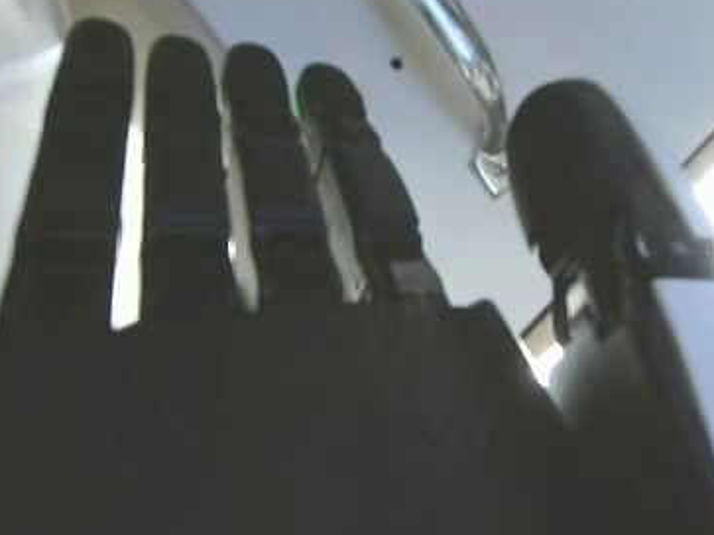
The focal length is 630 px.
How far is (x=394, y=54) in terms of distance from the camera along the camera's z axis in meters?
0.243

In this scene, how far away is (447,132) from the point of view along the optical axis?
0.251 meters

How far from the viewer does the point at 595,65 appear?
0.900ft

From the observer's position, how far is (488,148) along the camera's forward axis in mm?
252

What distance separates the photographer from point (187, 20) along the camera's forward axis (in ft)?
0.721

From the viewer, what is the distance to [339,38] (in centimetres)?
23.6

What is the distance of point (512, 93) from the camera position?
10.27 inches
